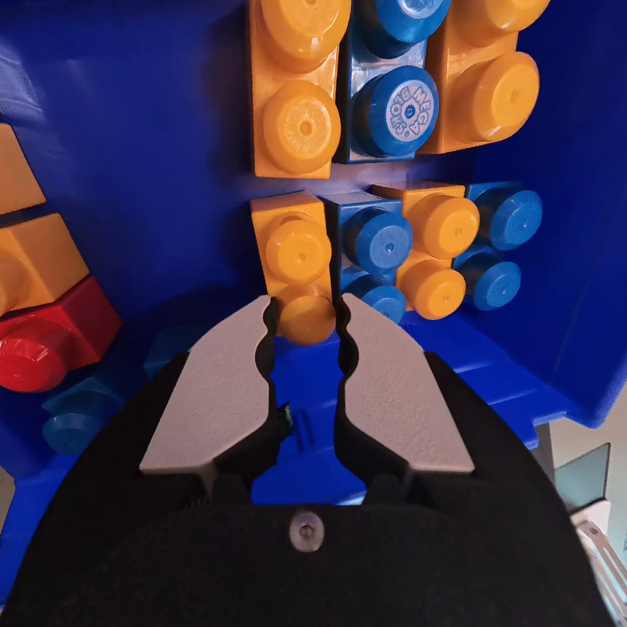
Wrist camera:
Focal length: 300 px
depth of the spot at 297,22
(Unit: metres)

0.088 m

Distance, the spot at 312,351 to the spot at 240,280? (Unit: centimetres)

6.9 cm

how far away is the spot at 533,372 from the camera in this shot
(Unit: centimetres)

17.5 cm

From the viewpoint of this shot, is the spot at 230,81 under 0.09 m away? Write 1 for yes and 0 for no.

0

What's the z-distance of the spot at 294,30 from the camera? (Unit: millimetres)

89 mm

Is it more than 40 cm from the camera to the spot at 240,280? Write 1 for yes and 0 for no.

0

